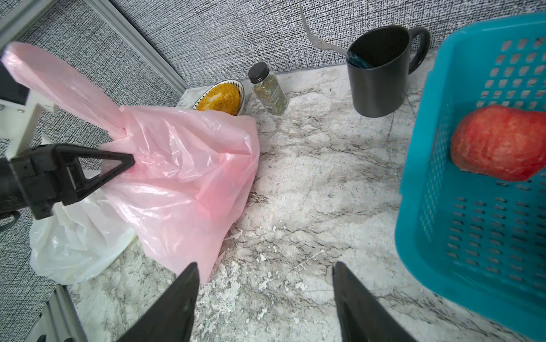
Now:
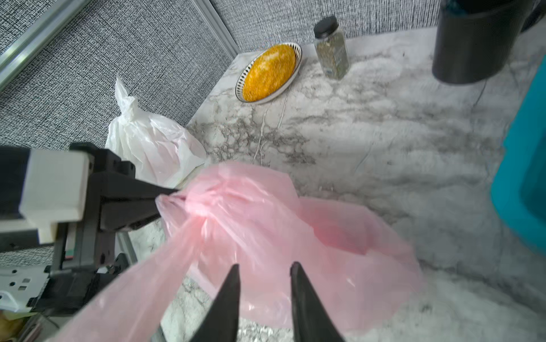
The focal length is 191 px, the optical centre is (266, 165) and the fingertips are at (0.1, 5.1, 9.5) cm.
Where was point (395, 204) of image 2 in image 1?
[339, 237]
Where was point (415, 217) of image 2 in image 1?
[356, 247]
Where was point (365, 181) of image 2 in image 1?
[312, 216]
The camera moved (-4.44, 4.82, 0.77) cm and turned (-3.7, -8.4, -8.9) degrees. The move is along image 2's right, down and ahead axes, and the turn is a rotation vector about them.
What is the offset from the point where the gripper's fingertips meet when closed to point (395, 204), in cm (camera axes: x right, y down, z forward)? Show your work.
Match in image 1: (339, 237)
Lens distortion: small
Without the rotation = (339, 237) rotated by (3.7, 8.4, 8.9) degrees = (359, 240)
Parallax in x = 359 − 395 = -36 px
Pixels from centre = 359 − 266 = 93 px
Depth = (focal length × move right − pixels from centre × move ahead) / parallax = (191 × (-4.44) − 93 × 0.77) / (-36) = (-848.04 − 71.61) / (-36) = -919.65 / (-36) = 25.5 cm
Right of the camera ≈ 17.3 cm
Down from the camera ≈ 4.8 cm
From the fingertips = (right, down, depth) − fingertips = (17.3, 4.8, 25.5) − (0.1, 5.1, 9.5) = (17.2, -0.3, 16.0) cm
Would the fingertips close on that exact spot? no
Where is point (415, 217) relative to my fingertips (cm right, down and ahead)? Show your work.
Match in image 1: (356, 247)
Lens distortion: small
Without the rotation = (356, 247) rotated by (3.7, 8.4, 8.9) degrees = (376, 254)
Parallax in x = 376 − 415 = -39 px
Pixels from centre = 376 − 266 = 110 px
Depth = (focal length × move right − pixels from centre × move ahead) / parallax = (191 × (-4.44) − 110 × 0.77) / (-39) = (-848.04 − 84.7) / (-39) = -932.74 / (-39) = 23.9 cm
Right of the camera ≈ 18.8 cm
Down from the camera ≈ 6.0 cm
From the fingertips = (right, down, depth) − fingertips = (18.8, 6.0, 23.9) − (0.1, 5.1, 9.5) = (18.7, 0.9, 14.4) cm
Would the fingertips close on that exact spot? no
